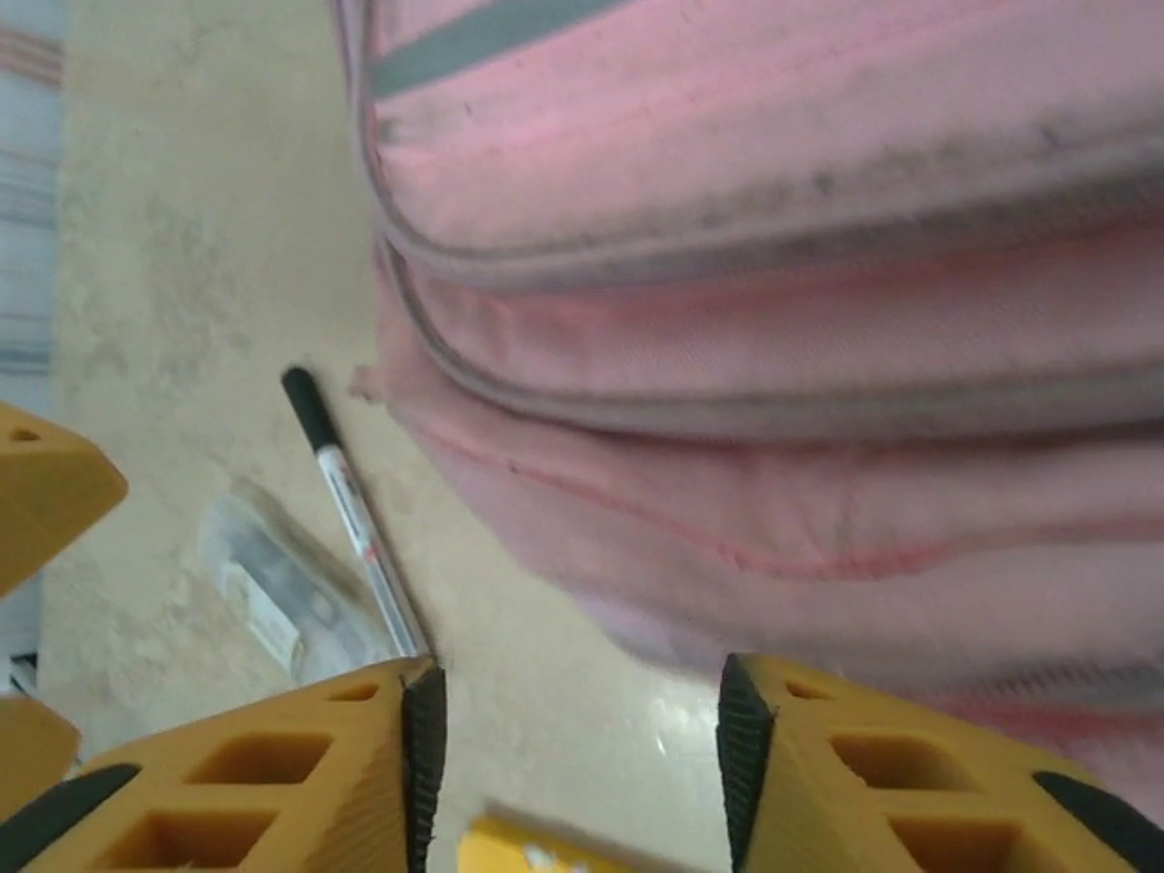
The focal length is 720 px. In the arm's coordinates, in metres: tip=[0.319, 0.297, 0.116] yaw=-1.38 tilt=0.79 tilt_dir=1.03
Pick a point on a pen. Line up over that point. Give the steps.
Pen: at (357, 530)
Spot straight below the gripper: (837, 579)
Gap right in the picture: about -0.187 m
Gap up in the picture: about 0.000 m
Picture right, in the arm's axes = (cos(yaw), sin(yaw)) = (cos(-1.38), sin(-1.38)) = (0.190, -0.982)
Picture up, in the arm's axes = (-sin(yaw), cos(yaw)) = (0.982, 0.190)
Move = gap right * picture right + gap up * picture up = -0.187 * (0.190, -0.982) + 0.000 * (0.982, 0.190) = (-0.036, 0.184) m
Goal = tip + move = (0.319, 0.297) + (-0.036, 0.184) = (0.283, 0.481) m
Length of the move = sqrt((-0.036)^2 + 0.184^2) = 0.187 m
Lined up before the move (within 0.02 m)? 0.187 >= 0.02, so no
